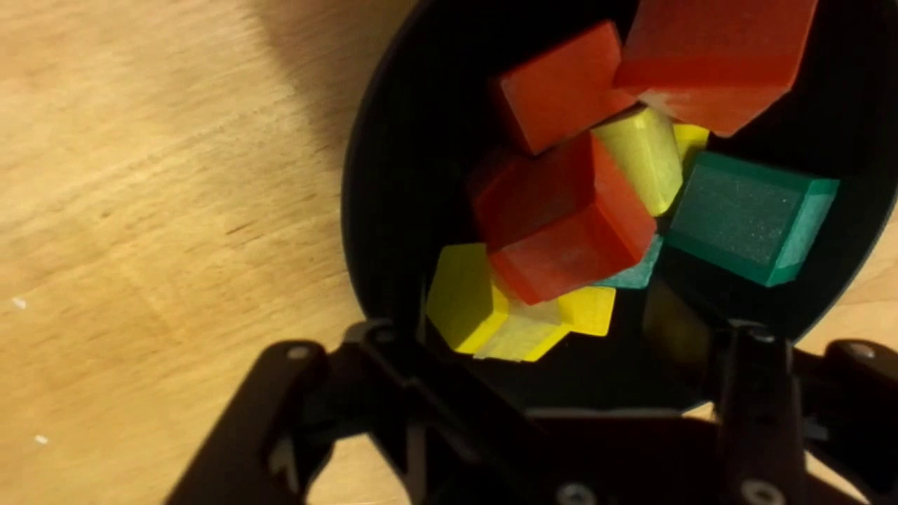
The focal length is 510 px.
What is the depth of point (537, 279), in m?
0.156
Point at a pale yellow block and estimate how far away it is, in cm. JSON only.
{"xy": [646, 161], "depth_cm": 16.3}
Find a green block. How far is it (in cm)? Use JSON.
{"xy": [744, 214], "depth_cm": 17.5}
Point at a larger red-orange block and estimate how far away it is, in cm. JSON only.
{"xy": [715, 63], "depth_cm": 13.7}
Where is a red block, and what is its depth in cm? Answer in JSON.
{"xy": [561, 231], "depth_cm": 14.4}
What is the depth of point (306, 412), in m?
0.106
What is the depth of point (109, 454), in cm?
24.8
